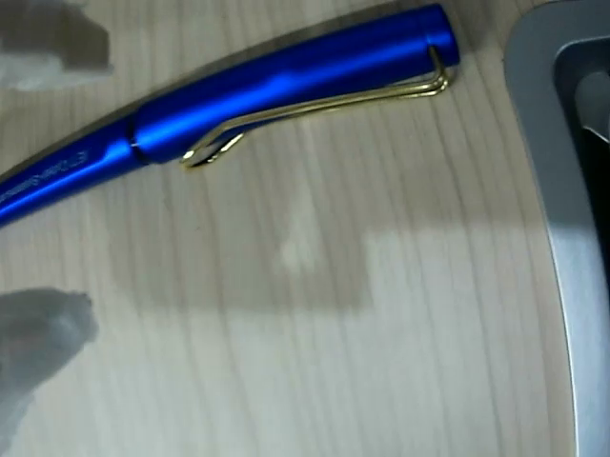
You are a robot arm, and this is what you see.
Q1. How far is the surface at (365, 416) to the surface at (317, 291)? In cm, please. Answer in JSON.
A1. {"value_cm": 2.4}

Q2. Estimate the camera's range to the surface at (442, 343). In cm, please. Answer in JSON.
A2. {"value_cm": 9.4}

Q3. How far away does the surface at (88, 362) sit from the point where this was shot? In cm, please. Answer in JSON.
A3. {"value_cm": 11.4}

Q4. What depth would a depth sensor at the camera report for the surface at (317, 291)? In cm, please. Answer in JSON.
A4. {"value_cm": 10.0}

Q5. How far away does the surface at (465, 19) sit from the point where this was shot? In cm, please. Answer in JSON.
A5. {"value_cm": 9.3}

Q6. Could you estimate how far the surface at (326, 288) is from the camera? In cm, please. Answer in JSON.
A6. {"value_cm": 9.9}

